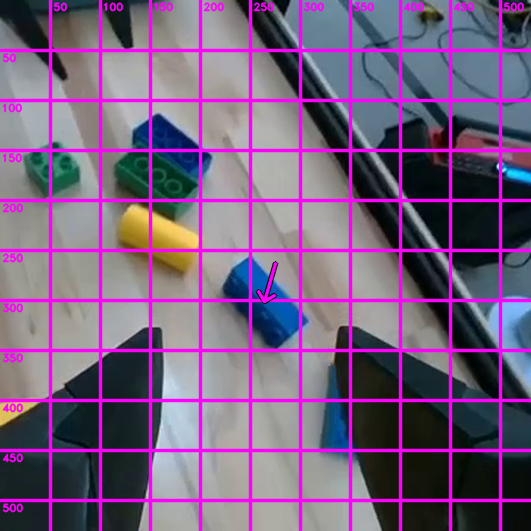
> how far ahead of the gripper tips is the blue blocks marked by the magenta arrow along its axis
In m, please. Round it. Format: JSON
{"estimate_m": 0.22}
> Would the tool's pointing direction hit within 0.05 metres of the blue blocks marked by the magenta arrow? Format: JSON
{"estimate": false}
